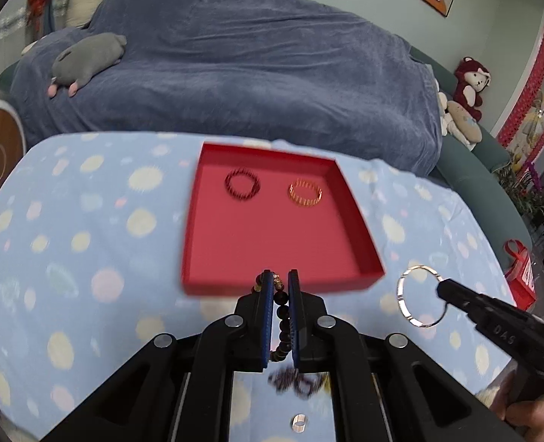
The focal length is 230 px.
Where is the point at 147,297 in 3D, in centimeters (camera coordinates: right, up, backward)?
(-14.5, -8.9, -23.0)

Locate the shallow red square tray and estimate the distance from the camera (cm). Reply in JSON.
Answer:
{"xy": [280, 242], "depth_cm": 32.4}

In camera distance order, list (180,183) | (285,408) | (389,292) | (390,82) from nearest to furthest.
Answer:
(285,408) < (389,292) < (180,183) < (390,82)

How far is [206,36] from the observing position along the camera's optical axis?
859mm

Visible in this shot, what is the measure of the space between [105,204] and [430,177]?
1.45m

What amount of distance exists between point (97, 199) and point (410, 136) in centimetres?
126.2

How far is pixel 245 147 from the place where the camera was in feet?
1.22

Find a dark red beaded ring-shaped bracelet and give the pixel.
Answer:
[242,184]

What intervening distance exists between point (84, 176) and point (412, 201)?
69.2 cm

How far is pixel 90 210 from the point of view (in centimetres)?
27.6

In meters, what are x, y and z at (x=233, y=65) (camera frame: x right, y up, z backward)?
(-0.189, 0.741, -0.919)

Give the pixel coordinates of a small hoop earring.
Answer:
(299,422)

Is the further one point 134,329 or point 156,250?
point 156,250

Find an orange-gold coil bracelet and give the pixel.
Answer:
[305,193]

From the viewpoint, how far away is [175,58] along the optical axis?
2.896ft

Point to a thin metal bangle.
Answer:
[420,296]

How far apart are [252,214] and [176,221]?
112 millimetres

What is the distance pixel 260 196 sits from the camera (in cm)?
37.2

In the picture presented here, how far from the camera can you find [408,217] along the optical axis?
0.43m

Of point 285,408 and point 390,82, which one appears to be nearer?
point 285,408

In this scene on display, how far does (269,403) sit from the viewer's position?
0.19 m

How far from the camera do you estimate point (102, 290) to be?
0.711 feet
